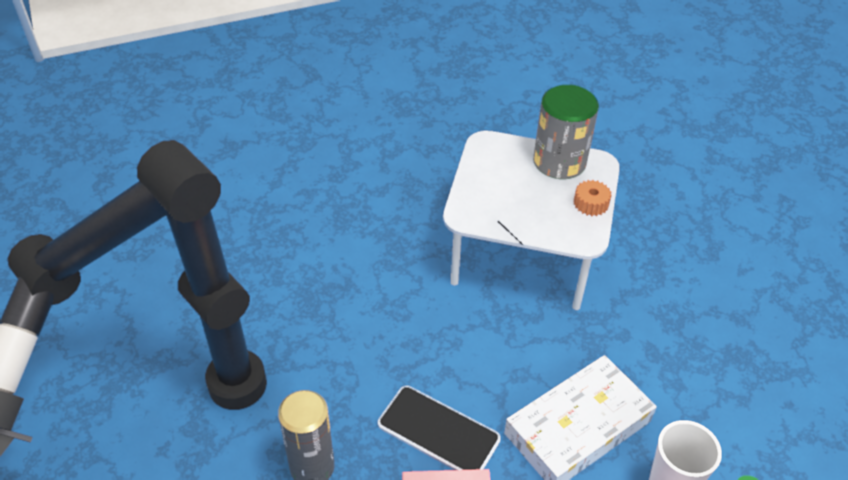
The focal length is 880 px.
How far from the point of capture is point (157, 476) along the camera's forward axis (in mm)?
1040

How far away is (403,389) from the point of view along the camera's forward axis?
1.11 meters

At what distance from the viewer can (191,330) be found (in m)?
1.18

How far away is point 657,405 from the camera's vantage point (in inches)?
43.84

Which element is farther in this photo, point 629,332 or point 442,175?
point 442,175

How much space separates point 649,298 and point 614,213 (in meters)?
0.16

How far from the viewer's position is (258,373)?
1095mm

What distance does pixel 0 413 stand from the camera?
910 millimetres

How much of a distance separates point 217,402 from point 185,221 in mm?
337

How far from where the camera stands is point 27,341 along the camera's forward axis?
0.94 metres

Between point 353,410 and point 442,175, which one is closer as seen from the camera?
point 353,410

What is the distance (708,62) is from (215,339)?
104.2cm

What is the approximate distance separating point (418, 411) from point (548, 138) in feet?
1.27

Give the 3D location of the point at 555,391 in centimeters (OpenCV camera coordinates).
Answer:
(16.1, 18.6, 108.3)

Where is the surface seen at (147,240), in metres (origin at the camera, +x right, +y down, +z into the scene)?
(-0.403, 0.001, 1.285)

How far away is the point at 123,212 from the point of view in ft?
2.83

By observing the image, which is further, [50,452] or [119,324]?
[119,324]
